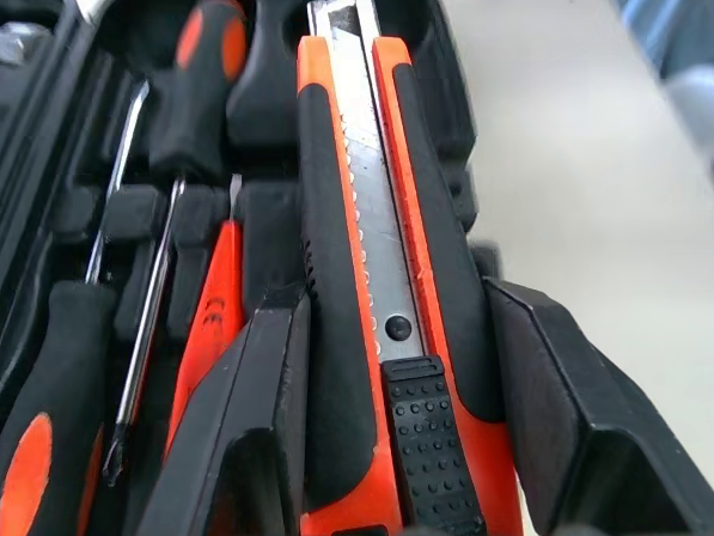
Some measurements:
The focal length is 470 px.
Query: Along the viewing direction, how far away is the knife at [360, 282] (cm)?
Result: 9.2 cm
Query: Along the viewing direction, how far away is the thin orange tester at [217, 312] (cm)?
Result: 13.1 cm
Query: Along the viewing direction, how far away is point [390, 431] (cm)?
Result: 8.0 cm
